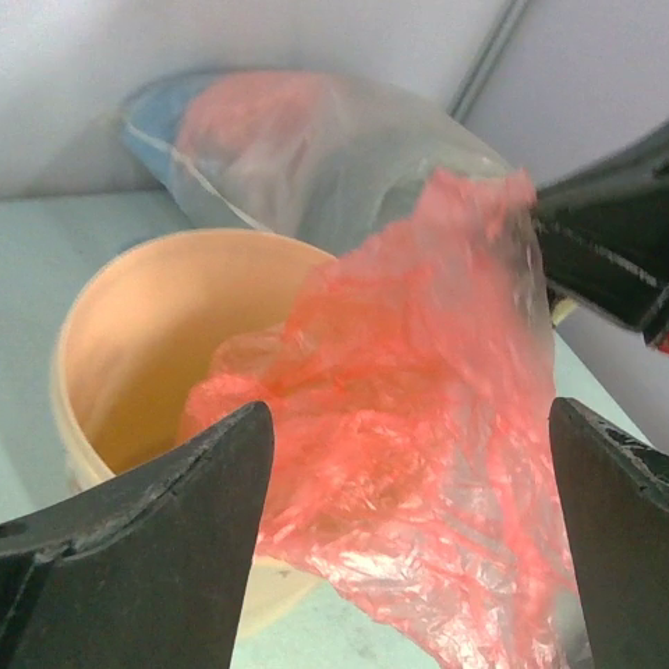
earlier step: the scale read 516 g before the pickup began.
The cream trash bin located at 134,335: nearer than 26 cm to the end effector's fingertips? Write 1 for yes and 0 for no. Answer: 0
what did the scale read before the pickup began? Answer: the scale read 516 g.
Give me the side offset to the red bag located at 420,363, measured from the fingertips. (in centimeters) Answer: right 0.5 cm
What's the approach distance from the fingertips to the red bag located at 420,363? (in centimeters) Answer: 8.0 cm
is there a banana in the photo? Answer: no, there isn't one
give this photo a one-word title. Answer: cleanup
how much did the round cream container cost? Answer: i can't tell its price from the photo.
